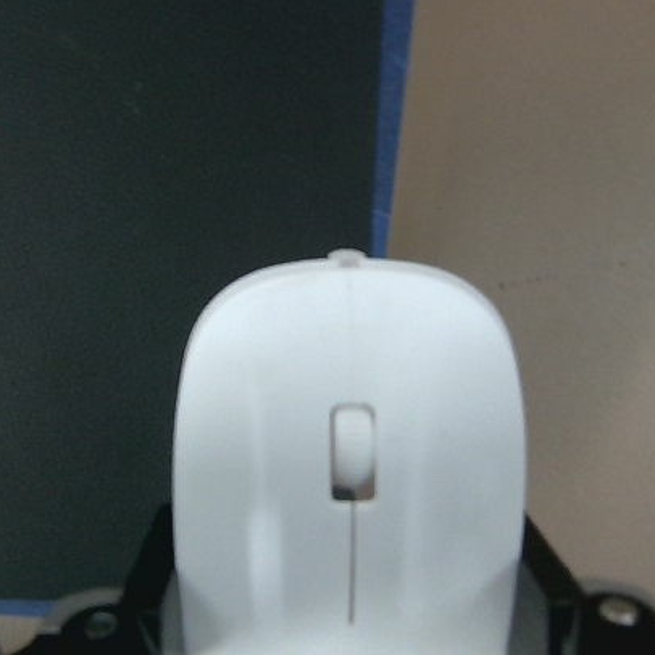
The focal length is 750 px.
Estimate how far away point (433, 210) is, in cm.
21.0
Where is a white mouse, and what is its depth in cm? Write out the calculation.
Pixel: (350, 433)
Endpoints: (175, 452), (523, 452)
Span in pixels = 523 - 175 = 348 px
Actual span ≈ 6.1 cm
Depth = focal length · actual span / span in pixels = 750 · 6.1 / 348 = 13.1 cm
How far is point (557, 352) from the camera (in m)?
0.22
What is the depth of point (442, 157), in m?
0.21
